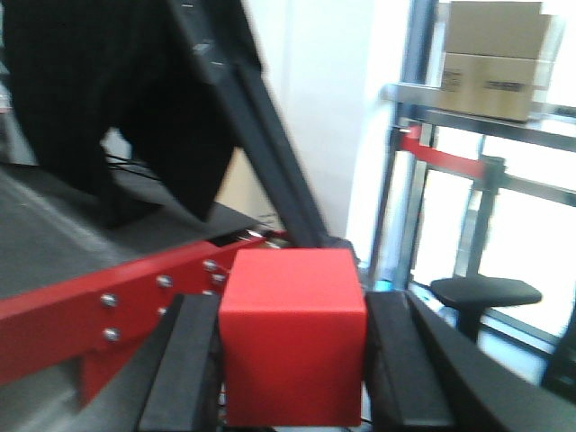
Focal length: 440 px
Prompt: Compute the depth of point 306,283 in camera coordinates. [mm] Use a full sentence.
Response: Relative to the camera, point 306,283 sits at a depth of 103 millimeters.

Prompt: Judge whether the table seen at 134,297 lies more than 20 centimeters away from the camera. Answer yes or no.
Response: yes

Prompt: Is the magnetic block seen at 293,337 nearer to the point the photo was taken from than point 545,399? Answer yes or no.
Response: no

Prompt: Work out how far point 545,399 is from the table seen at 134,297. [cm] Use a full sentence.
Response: The distance separating point 545,399 and the table seen at 134,297 is roughly 58.7 centimeters.

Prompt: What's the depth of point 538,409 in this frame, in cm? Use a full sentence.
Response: Point 538,409 has a depth from the camera of 6.6 centimeters.

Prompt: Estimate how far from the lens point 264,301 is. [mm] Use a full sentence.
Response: The estimated depth of point 264,301 from the camera is 96 millimeters.

